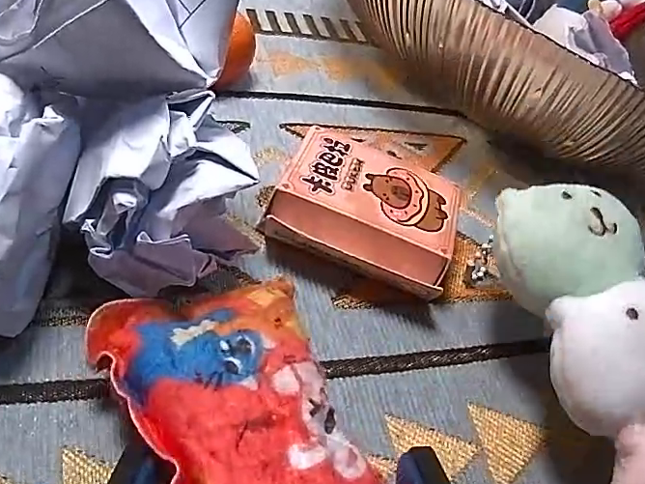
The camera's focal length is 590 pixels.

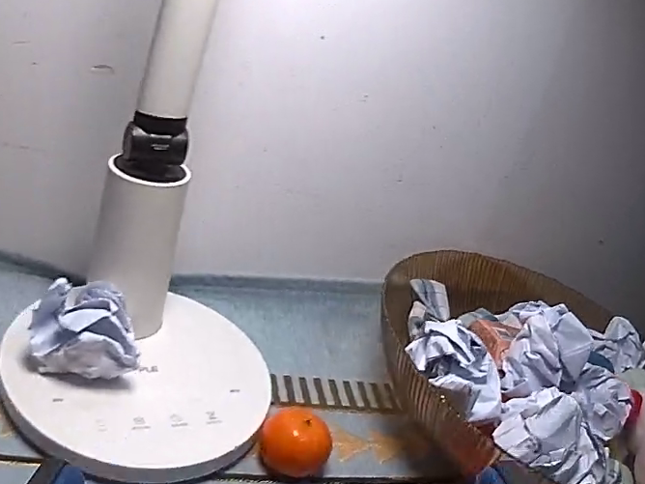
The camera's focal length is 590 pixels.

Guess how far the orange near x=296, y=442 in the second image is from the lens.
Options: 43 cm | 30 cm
30 cm
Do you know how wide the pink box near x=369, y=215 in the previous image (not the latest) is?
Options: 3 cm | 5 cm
5 cm
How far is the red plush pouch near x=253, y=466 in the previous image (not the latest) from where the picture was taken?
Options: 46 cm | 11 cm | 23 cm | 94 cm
11 cm
